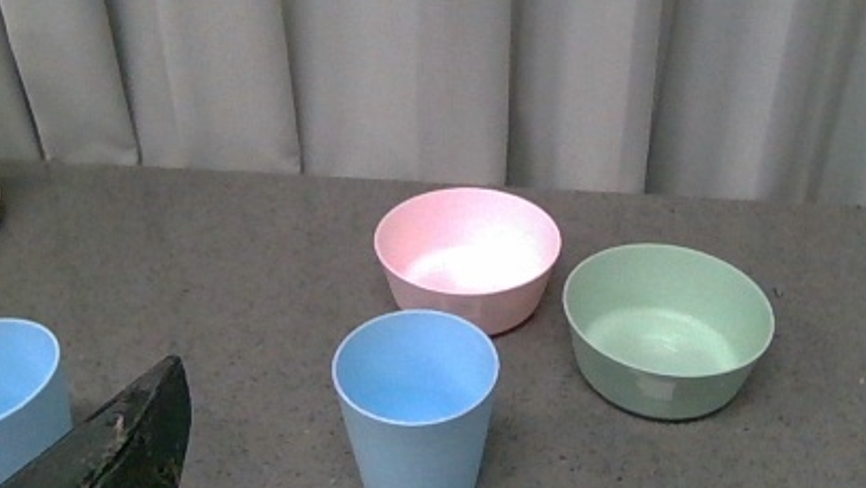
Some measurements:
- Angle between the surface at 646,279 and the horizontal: 72 degrees
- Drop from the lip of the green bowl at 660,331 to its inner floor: 44 mm
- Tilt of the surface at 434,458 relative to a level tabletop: 82 degrees
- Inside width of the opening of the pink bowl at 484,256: 115 mm
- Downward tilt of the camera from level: 35 degrees
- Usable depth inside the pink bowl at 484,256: 41 mm
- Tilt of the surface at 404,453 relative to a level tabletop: 83 degrees
